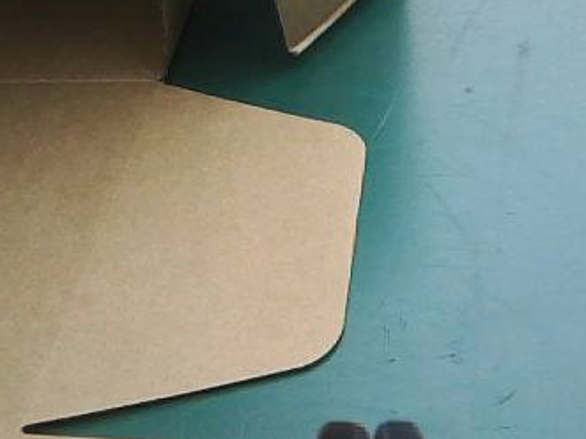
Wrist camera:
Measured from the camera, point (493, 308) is 29.7 cm away.
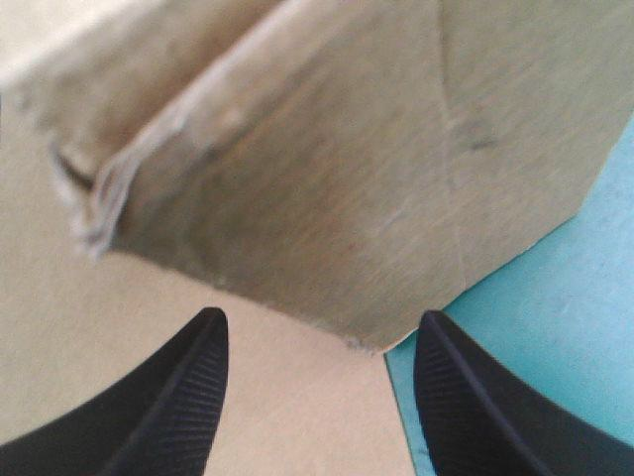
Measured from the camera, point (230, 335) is 25.2 cm away.
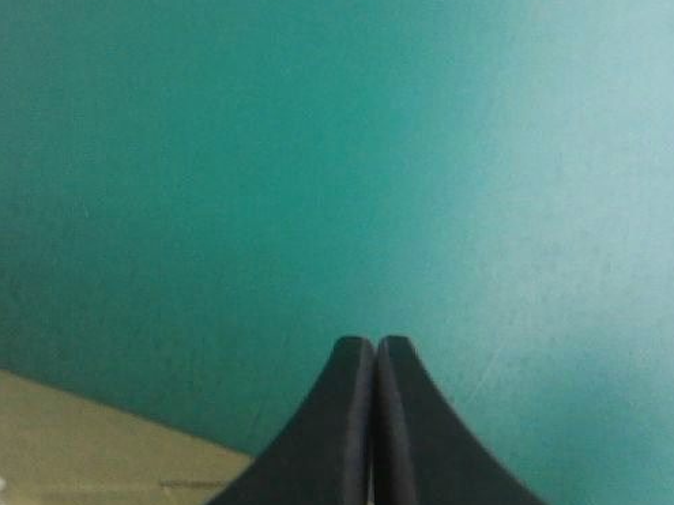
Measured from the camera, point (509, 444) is 27.2 cm away.
